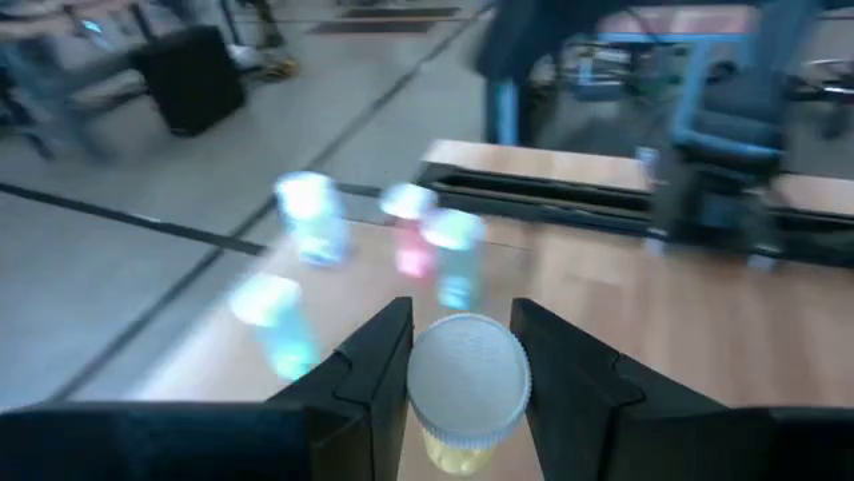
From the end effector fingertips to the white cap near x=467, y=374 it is 2.4 centimeters.
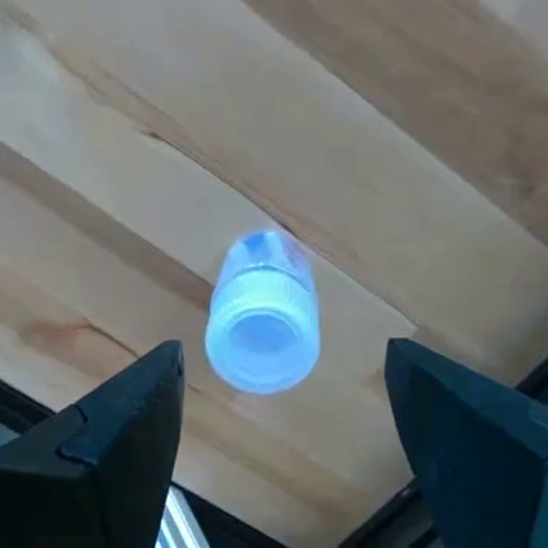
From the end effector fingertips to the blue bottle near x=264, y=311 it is 2.9 centimeters.
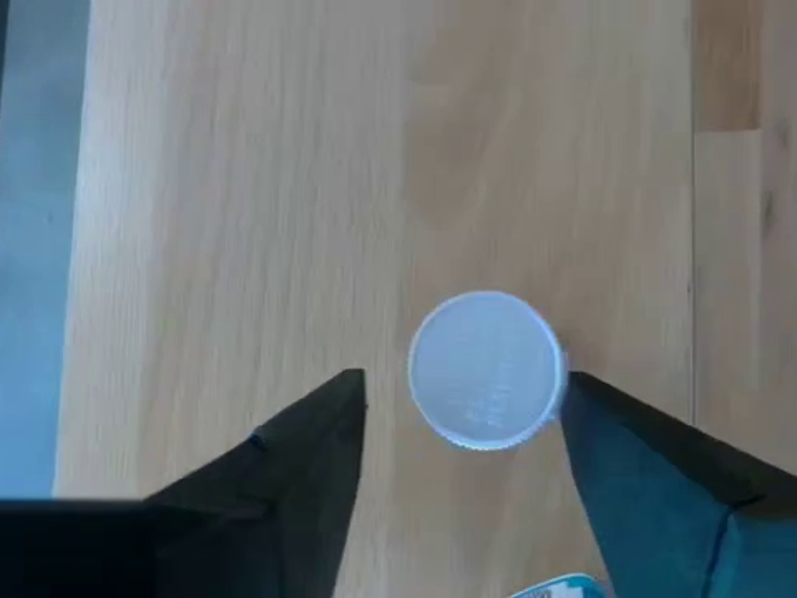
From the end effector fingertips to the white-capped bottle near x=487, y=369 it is 2.2 centimeters.
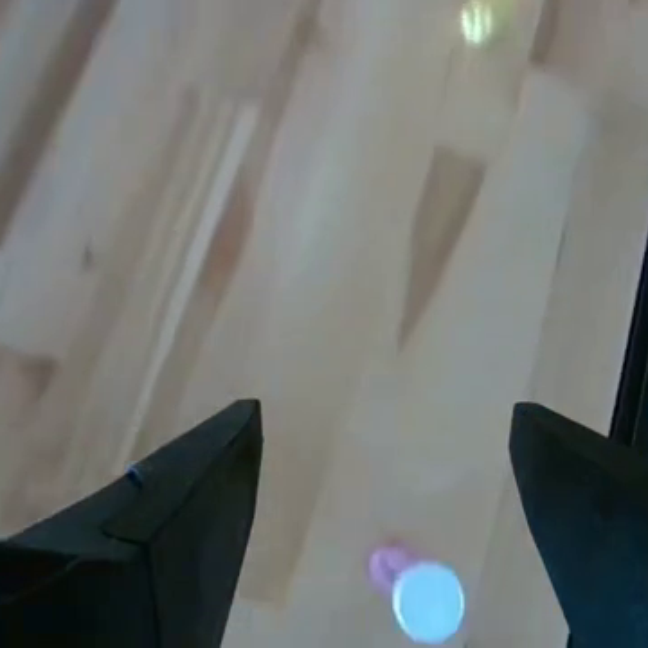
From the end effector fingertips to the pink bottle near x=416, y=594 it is 13.6 centimeters.
